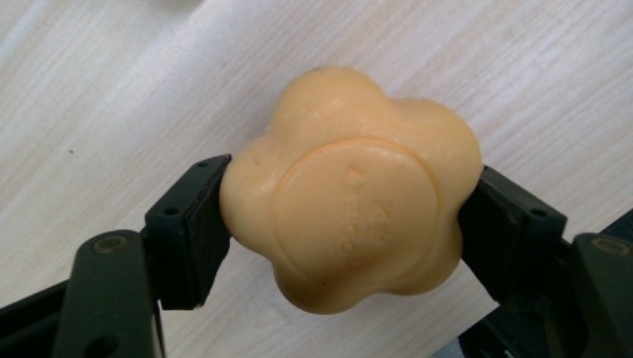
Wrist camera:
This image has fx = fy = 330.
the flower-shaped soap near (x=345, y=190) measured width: 64 millimetres
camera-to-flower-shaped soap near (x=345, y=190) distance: 72 millimetres
